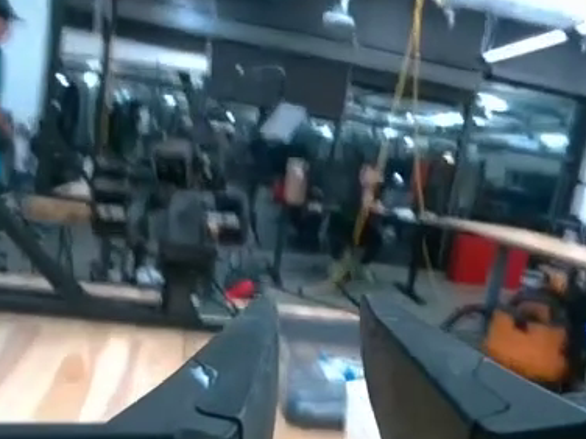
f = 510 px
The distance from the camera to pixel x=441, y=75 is 4.443 meters.
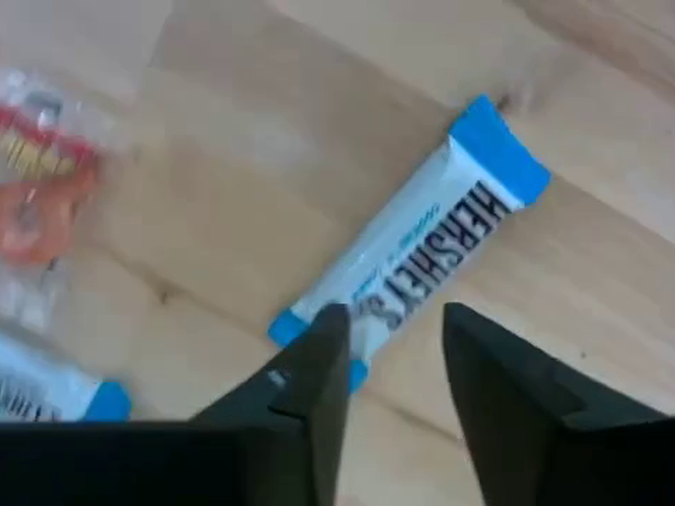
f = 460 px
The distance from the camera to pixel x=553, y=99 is 0.129 meters.
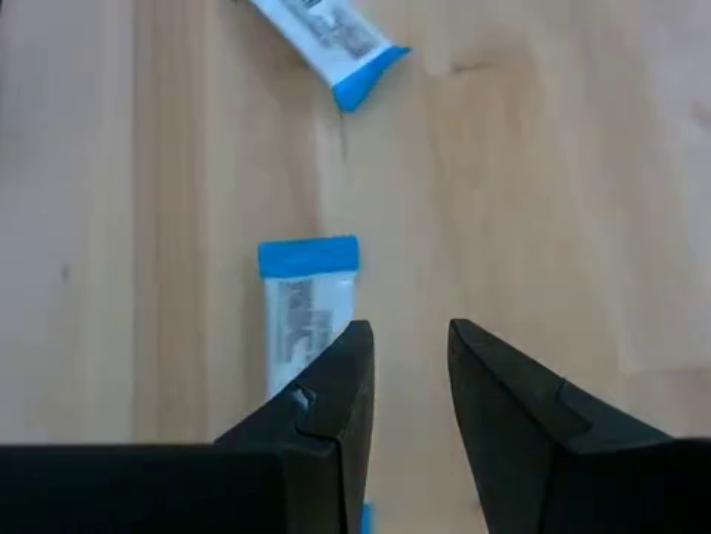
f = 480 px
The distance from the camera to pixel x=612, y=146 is 0.171 meters.
